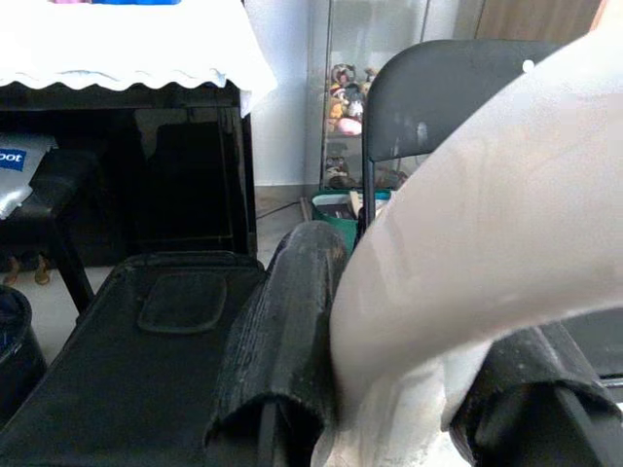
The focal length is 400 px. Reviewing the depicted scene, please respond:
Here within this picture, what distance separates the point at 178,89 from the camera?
65.5cm

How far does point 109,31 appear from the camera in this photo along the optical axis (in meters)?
0.59

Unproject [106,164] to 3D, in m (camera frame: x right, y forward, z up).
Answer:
(-0.500, 0.956, 0.154)

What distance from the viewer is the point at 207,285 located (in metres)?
0.87

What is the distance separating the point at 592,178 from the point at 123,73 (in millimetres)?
705

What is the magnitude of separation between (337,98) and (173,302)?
2.267 ft

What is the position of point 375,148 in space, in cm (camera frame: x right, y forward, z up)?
(10.0, 64.0, 12.9)

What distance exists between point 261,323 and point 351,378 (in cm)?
1.6

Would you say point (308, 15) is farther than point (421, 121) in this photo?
Yes

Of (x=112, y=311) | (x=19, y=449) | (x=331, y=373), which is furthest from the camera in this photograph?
(x=112, y=311)

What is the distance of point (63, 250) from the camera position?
0.78 m

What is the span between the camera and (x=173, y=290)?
0.86 meters

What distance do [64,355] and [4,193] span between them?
303mm

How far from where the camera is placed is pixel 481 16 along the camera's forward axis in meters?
1.13

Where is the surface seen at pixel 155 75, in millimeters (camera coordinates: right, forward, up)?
(-252, 630, 244)

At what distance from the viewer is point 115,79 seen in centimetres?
62.5

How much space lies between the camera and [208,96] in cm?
66.8

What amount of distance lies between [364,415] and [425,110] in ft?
2.12

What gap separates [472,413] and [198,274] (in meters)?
0.88

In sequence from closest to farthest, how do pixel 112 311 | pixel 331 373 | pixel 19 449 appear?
pixel 331 373 < pixel 19 449 < pixel 112 311

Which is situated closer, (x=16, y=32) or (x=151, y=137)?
(x=16, y=32)

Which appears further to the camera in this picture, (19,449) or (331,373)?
(19,449)

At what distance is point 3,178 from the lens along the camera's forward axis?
69.0cm
